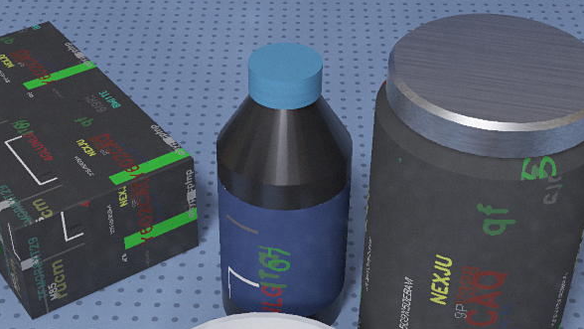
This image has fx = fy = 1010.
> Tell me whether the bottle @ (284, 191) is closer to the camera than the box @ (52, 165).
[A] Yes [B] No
[A]
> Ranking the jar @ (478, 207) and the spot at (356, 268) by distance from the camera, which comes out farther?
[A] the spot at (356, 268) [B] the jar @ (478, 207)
[A]
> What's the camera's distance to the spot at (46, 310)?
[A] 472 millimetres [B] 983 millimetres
[A]
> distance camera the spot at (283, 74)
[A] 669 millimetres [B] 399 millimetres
[B]
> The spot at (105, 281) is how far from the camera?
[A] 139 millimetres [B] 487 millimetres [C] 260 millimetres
[B]
